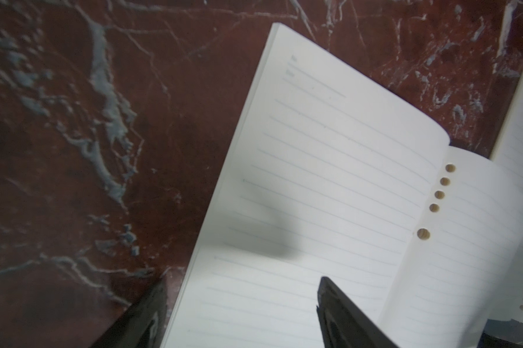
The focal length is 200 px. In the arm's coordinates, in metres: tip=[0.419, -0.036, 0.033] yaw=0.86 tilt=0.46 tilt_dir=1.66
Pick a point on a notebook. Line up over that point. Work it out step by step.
Notebook: at (348, 196)
Spot straight below the gripper: (234, 269)
Offset right in the image: about 0.072 m
Offset up in the image: about 0.033 m
Image right, in the arm's axes = (cos(yaw), sin(yaw)) = (cos(0.86), sin(0.86)) = (0.652, 0.758)
Image up, in the arm's axes = (-sin(yaw), cos(yaw)) = (-0.758, 0.652)
Move = offset right * image right + offset up * image up = 0.072 * (0.652, 0.758) + 0.033 * (-0.758, 0.652) = (0.022, 0.076) m
Target = tip + move = (0.419, -0.036) + (0.022, 0.076) = (0.441, 0.040) m
Length of the move = sqrt(0.022^2 + 0.076^2) = 0.079 m
Lined up to begin with (within 0.02 m)? 0.079 >= 0.02, so no
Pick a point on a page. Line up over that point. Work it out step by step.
Page: at (459, 256)
Spot straight below the gripper: (234, 269)
Offset right in the image: about 0.183 m
Offset up in the image: about -0.019 m, ignoring height (the point only appears above the landing spot because of the viewpoint)
Image right, in the arm's axes = (cos(yaw), sin(yaw)) = (cos(0.86), sin(0.86)) = (0.652, 0.758)
Image up, in the arm's axes = (-sin(yaw), cos(yaw)) = (-0.758, 0.652)
Move = offset right * image right + offset up * image up = 0.183 * (0.652, 0.758) + (-0.019) * (-0.758, 0.652) = (0.134, 0.126) m
Target = tip + move = (0.419, -0.036) + (0.134, 0.126) = (0.553, 0.090) m
Length of the move = sqrt(0.134^2 + 0.126^2) = 0.184 m
Lined up to begin with (within 0.02 m)? 0.184 >= 0.02, so no
